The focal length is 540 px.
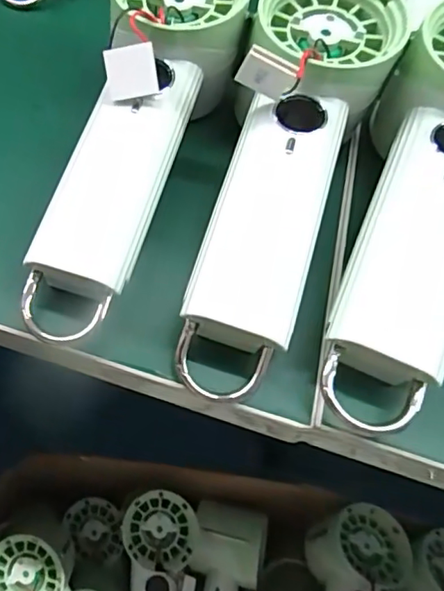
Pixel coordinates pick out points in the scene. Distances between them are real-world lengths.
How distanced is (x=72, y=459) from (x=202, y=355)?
0.318 m

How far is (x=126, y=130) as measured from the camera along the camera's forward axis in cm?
22.4

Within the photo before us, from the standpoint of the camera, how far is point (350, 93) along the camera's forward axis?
243 millimetres

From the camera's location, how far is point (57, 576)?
409 mm

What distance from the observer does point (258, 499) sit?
1.764ft

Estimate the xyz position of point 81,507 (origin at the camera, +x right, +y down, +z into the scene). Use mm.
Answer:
(-146, 210, 526)

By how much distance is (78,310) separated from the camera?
21.5 centimetres

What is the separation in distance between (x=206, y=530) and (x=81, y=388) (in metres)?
0.513

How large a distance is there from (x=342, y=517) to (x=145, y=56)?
0.421 metres

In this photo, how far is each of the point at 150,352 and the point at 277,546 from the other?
413 mm

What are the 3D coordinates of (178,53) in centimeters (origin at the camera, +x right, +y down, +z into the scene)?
(-2.2, -10.8, 23.6)

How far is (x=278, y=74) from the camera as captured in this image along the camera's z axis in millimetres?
215

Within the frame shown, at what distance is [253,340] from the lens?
7.82 inches

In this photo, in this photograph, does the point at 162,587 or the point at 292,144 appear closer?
the point at 292,144

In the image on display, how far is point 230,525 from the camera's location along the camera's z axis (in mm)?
501

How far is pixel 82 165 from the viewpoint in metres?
0.219

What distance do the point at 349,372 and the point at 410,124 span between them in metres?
0.110

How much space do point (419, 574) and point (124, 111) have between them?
17.64 inches

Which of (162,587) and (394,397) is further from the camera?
(162,587)

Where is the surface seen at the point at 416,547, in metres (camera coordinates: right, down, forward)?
(0.150, 0.209, 0.506)
